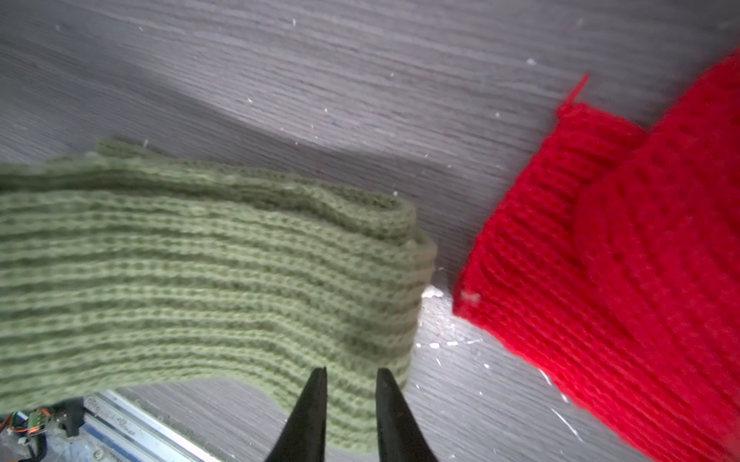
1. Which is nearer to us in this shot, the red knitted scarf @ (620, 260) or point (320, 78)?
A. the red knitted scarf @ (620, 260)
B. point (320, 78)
A
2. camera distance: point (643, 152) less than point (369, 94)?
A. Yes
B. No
A
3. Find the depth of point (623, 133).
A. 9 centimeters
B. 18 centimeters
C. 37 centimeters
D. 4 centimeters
A
